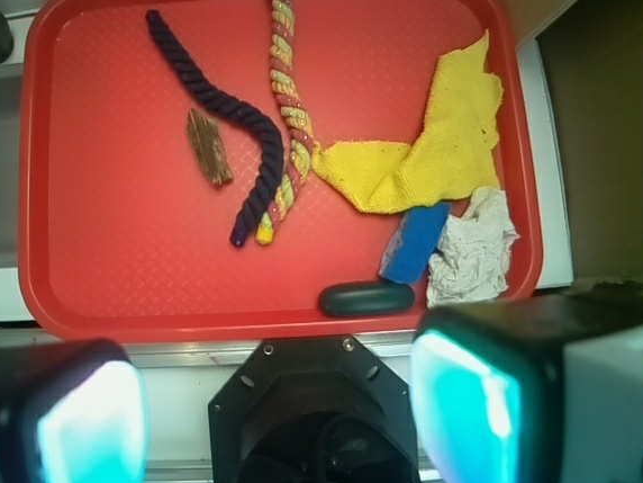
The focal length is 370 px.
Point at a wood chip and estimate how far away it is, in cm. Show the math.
Position in the image: (210, 146)
Endpoints: (195, 108), (220, 185)
Size in pixels = √((220 - 195)² + (185 - 108)²) = 81 px
Real size ≈ 6.6 cm
Depth = focal length · real size / size in pixels = 370 · 6.6 / 81 = 30.1 cm
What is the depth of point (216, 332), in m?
0.273
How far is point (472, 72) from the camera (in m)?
0.300
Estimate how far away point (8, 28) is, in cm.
29.7
